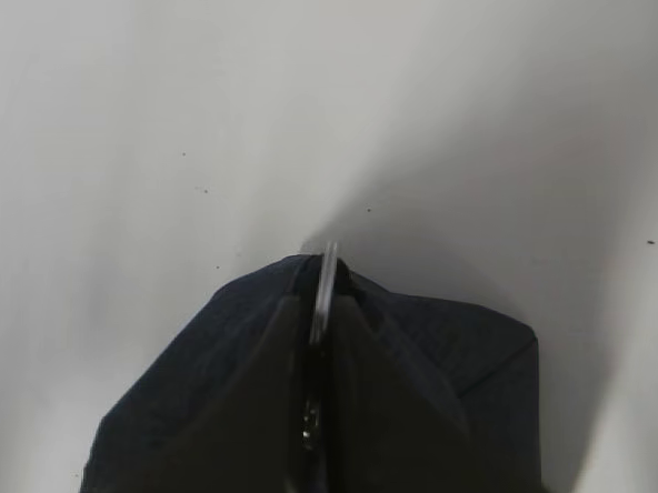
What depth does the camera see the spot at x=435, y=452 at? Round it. That's 7 cm.
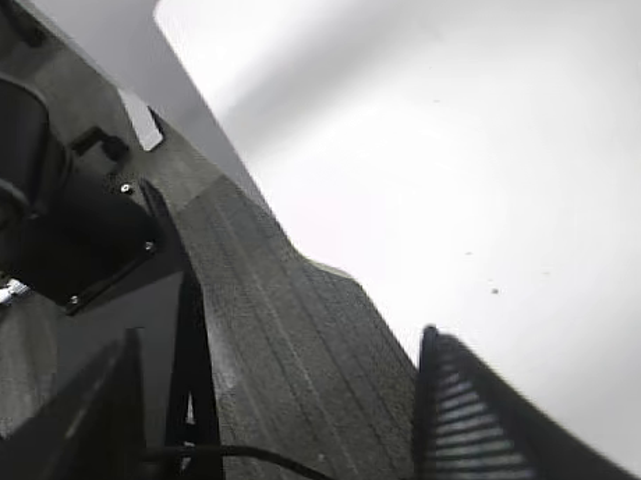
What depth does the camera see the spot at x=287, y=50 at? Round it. That's 62 cm.
